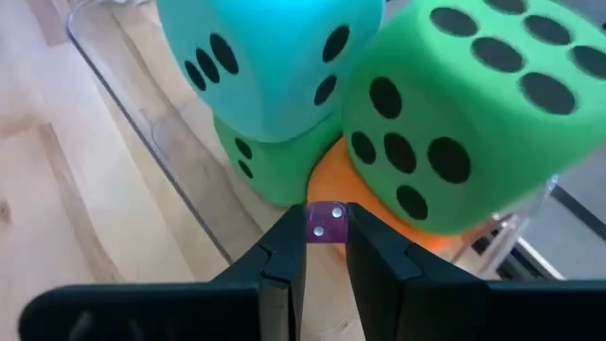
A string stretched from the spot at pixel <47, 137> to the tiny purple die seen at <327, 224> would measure 0.272 m.
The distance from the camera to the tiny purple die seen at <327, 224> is 0.100 m.
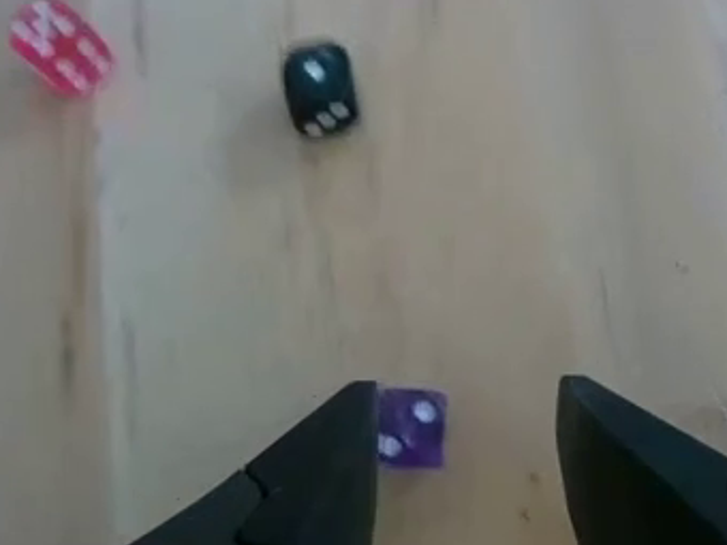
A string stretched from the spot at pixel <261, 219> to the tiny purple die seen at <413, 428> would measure 0.055 m.
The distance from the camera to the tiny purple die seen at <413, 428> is 0.115 m.
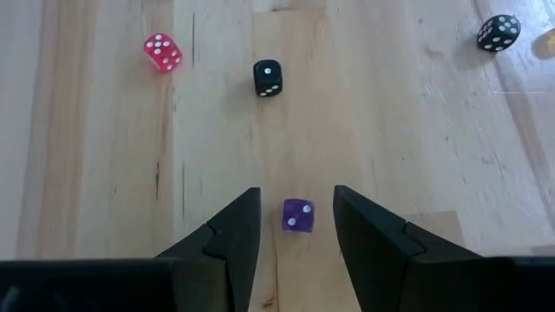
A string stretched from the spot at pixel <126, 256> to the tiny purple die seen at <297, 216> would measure 0.079 m.
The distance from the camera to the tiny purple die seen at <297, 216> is 0.120 m.
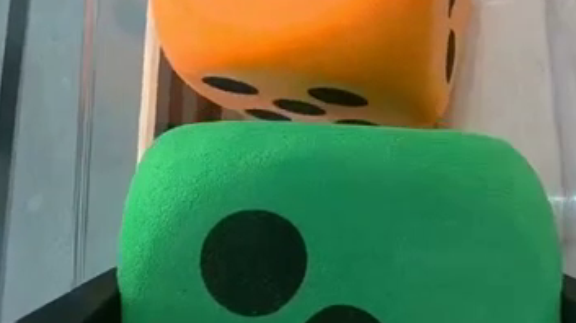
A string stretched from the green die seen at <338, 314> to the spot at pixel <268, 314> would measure 0.011 m.
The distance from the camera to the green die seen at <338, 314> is 0.084 m.
